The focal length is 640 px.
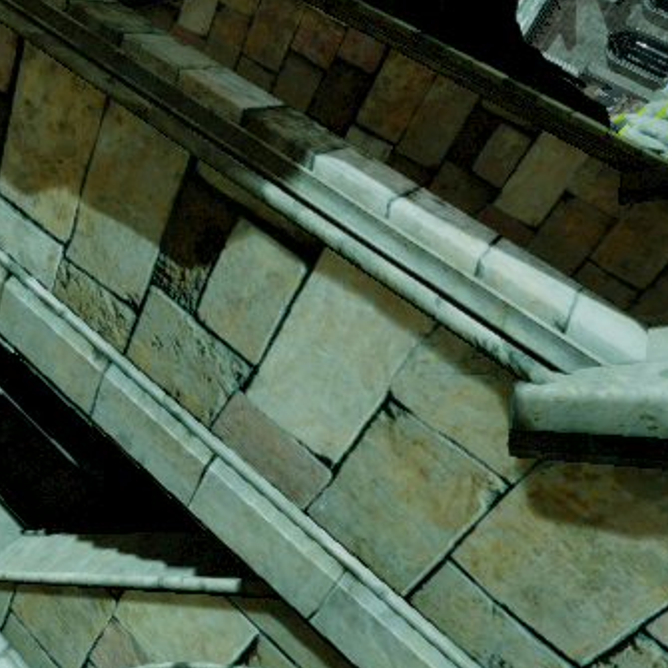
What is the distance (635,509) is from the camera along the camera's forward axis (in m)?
2.78

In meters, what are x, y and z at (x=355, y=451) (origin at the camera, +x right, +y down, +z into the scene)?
(0.08, 0.57, 3.25)

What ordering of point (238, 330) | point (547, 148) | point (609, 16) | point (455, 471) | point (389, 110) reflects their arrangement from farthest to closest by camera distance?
point (609, 16) > point (389, 110) > point (547, 148) > point (238, 330) > point (455, 471)

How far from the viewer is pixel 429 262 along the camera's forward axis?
285cm

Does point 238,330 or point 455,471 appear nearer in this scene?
point 455,471

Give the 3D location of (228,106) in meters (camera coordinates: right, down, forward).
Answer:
(-0.52, -1.11, 3.01)

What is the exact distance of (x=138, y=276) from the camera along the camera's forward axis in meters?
3.46

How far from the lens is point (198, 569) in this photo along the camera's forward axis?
4327mm

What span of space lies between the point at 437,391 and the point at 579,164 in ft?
19.1

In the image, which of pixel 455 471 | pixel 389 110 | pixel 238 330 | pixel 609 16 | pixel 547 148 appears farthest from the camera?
pixel 609 16

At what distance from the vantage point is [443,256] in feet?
9.32

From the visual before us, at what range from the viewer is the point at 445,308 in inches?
107

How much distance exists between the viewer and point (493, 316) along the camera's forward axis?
2.79 metres

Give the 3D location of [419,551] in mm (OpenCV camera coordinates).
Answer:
(381, 1043, 3289)

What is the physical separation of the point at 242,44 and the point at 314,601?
7826mm

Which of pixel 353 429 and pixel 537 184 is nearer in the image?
pixel 353 429

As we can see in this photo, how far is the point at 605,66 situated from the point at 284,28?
41.5m

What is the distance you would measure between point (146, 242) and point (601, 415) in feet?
7.44

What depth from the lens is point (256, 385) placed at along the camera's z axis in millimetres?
3371

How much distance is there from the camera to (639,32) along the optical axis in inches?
1672

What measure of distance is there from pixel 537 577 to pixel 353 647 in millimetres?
1120

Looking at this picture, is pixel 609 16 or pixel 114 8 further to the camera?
pixel 609 16

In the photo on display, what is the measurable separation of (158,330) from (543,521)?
83.0 inches
